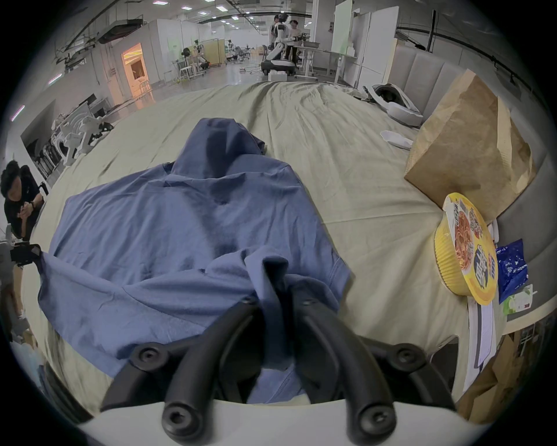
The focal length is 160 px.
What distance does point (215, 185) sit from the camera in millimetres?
201

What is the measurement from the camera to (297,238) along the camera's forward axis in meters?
0.182

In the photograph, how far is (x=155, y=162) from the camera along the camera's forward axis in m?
0.255

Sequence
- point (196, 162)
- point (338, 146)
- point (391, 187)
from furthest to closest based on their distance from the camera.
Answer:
point (338, 146), point (391, 187), point (196, 162)

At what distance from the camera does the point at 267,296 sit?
0.094 metres

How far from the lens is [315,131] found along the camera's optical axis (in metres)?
0.306

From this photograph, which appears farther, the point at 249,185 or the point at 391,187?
the point at 391,187

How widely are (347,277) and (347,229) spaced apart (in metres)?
0.062

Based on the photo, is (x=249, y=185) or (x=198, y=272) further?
(x=249, y=185)

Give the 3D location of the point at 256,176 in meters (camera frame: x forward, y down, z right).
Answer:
(0.211, -0.063, -0.029)

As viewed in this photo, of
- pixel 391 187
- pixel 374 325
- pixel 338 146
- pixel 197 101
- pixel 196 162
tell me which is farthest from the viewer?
pixel 197 101

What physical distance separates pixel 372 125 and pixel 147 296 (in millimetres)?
569

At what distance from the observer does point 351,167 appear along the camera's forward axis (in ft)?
0.825

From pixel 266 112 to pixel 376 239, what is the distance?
0.376 metres

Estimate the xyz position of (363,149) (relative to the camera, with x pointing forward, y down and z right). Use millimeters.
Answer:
(284, -149, 170)

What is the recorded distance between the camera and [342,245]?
7.15 inches

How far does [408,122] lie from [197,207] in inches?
26.62

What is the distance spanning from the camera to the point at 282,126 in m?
0.313

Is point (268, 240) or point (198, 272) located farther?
point (268, 240)

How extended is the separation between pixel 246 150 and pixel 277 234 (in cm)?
14.1

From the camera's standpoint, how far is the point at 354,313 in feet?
0.469

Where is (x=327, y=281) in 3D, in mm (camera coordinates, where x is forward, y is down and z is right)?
(153, 57, 49)

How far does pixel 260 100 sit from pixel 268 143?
256mm
